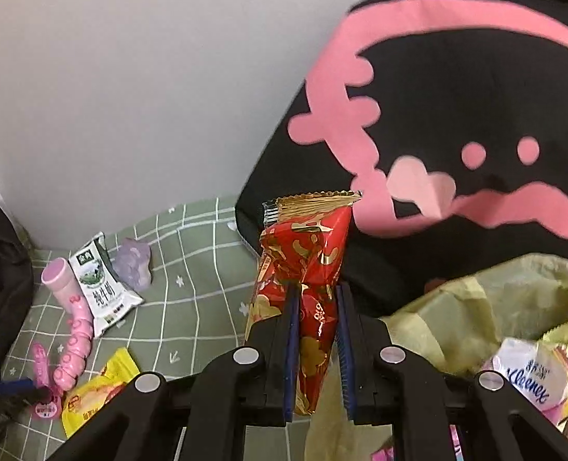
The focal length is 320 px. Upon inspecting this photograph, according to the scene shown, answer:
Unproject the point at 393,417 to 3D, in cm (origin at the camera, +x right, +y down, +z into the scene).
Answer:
(2.5, 4.5, 6.4)

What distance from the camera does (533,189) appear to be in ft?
0.630

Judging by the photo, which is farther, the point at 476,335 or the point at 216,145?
the point at 216,145

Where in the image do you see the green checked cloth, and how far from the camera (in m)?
(191,307), 0.349 m

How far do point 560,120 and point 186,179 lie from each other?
401mm

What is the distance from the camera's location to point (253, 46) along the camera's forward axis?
27.9cm

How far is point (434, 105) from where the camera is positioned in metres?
0.215

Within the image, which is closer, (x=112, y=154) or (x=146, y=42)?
(x=146, y=42)

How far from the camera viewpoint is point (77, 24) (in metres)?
0.255

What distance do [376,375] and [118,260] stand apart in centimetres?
43.7

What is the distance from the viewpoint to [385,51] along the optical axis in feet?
0.713

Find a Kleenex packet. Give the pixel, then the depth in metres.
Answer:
(531, 375), 0.135 metres

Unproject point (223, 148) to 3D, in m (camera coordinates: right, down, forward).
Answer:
(-0.071, -0.094, 0.357)

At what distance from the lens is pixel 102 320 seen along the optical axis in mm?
332

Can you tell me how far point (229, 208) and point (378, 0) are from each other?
0.268 metres

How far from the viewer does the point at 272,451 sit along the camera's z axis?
0.739 feet

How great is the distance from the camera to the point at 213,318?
0.336 m

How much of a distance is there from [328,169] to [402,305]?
14.1cm

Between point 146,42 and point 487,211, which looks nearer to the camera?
point 487,211

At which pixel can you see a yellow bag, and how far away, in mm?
[472, 307], 168 mm
